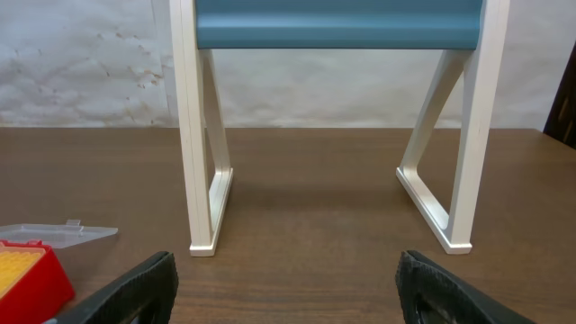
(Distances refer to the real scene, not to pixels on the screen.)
Any idea how far pixel (62, 184) is from pixel (190, 146)? Round it.
0.29 m

Any idea how far pixel (377, 111) is from pixel (544, 250)? Round it.
0.36 m

Any idea how far pixel (390, 81) is from pixel (562, 88)? Round it.
0.35 m

which one is more distant pixel (62, 184) or pixel (562, 88)
Pixel (562, 88)

Is pixel (544, 250) further away from the camera than pixel (377, 111)? True or false?
False

